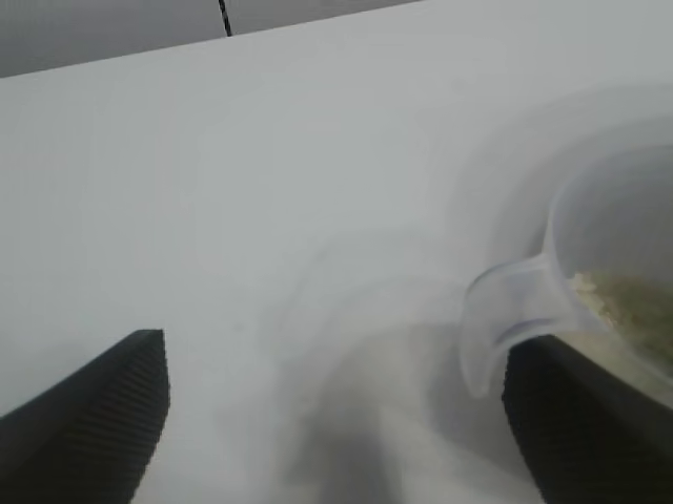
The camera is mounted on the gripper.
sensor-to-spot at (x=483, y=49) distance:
0.33 meters.
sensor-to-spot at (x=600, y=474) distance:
0.09 meters.
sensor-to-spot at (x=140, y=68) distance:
0.35 meters.
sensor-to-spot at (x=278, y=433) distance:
0.18 meters.
